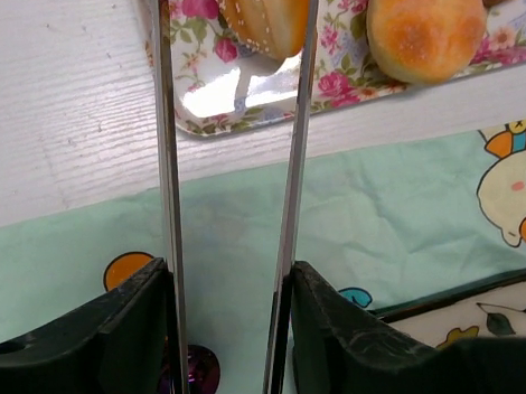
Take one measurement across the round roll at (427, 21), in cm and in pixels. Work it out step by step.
Actual size ≈ 6.4 cm
Opposite edges: (366, 21), (486, 21)
Size in the image = 486 − 366 = 120 px
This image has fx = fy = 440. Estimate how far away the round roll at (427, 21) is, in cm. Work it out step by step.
Depth = focal length × actual size ÷ size in the image = 440 × 6.4 ÷ 120 = 23.5 cm
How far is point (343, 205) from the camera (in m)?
0.269
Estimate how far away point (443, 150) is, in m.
0.274
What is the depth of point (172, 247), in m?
0.256
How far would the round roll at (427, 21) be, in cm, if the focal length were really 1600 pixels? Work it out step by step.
Depth = focal length × actual size ÷ size in the image = 1600 × 6.4 ÷ 120 = 85.3 cm
